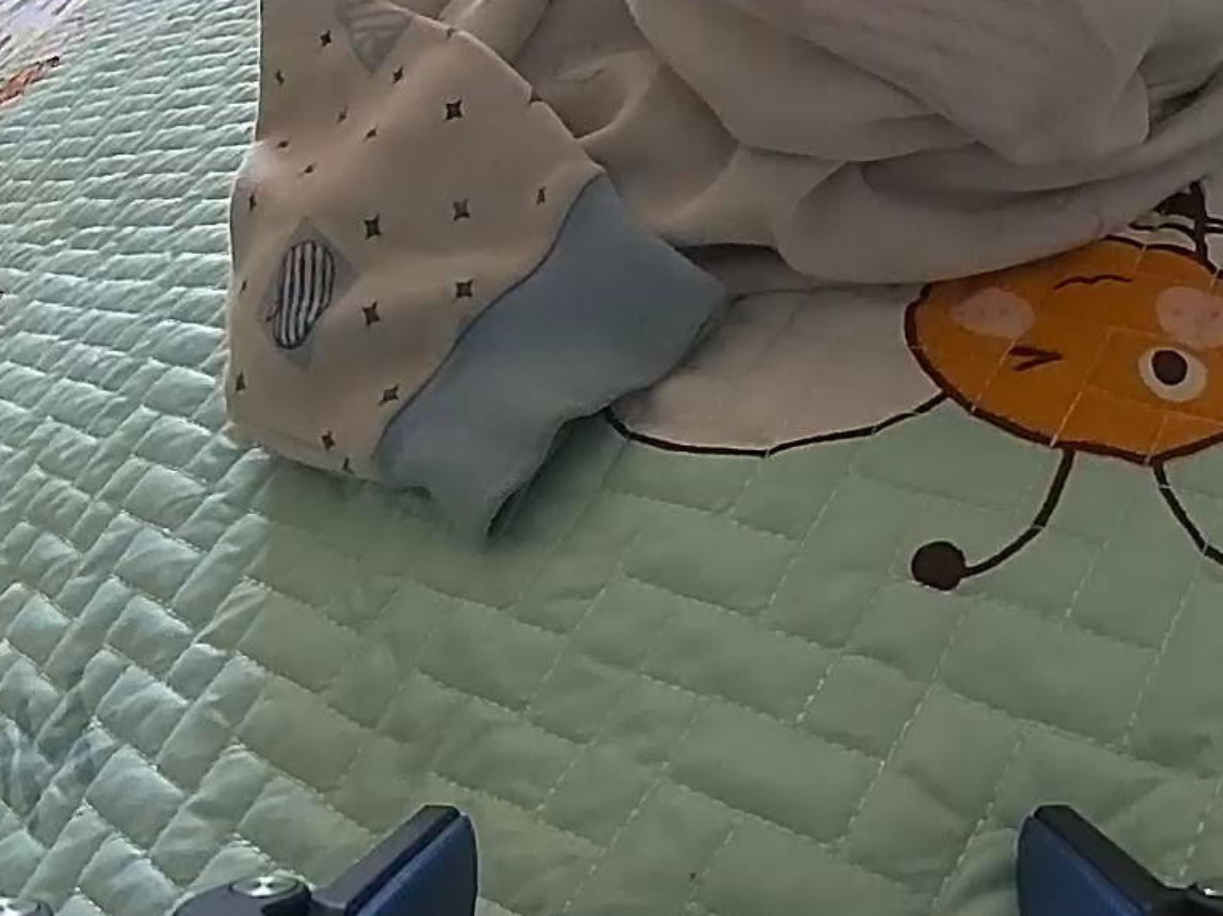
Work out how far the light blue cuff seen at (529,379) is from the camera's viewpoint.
22.0 cm

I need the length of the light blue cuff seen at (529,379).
6.7 cm

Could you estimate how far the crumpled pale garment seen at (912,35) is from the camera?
17.7 cm

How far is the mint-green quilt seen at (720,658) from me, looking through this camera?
18.9 cm

